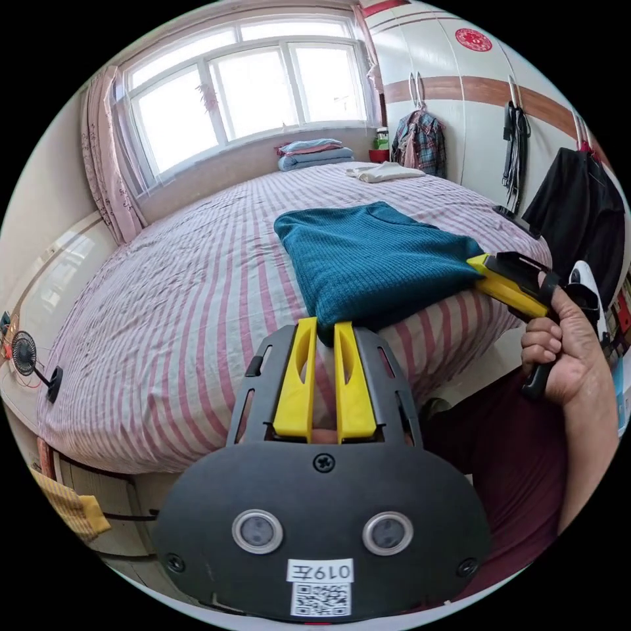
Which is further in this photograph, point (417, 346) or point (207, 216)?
point (207, 216)

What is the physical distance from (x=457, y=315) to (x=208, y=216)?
155.8 centimetres

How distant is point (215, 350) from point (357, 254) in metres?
0.316

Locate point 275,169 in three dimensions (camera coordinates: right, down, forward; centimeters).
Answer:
(-63.4, -221.4, 217.4)

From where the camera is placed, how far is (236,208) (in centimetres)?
102.6

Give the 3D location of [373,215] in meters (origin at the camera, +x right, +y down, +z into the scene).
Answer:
(0.160, -0.303, 0.480)

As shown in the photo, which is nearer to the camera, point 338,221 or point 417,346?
point 417,346

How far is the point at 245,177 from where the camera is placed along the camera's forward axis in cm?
211.6

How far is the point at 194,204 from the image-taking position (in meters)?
1.830

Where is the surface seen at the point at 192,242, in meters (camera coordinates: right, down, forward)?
(-0.677, -0.417, 0.813)

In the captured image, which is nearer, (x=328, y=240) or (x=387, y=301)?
(x=387, y=301)

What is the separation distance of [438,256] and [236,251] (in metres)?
0.588

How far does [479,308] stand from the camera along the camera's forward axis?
12.15 inches

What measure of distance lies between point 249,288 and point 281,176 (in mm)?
1881

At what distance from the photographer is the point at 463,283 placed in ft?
0.950

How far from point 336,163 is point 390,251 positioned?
226.2 centimetres

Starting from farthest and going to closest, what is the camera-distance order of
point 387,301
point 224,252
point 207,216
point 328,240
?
point 207,216 → point 224,252 → point 328,240 → point 387,301

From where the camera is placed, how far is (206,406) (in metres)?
0.262

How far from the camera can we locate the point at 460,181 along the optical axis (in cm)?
138.5

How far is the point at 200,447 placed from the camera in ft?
0.858

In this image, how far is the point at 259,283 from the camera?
42.1 centimetres

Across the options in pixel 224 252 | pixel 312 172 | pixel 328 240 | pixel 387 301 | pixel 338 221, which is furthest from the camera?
pixel 312 172

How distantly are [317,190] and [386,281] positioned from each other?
995mm
